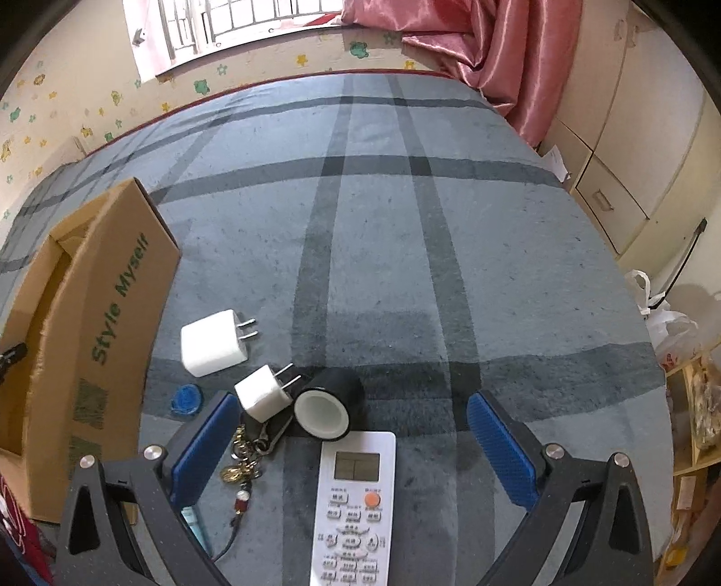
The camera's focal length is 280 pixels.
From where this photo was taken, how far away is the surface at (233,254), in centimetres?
26.2
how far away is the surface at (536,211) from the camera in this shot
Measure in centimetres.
27.3
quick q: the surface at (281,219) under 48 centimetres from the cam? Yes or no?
Yes
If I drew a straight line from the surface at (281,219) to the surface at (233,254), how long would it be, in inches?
2.6
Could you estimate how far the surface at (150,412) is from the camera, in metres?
0.181
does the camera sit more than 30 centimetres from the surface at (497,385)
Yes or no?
No
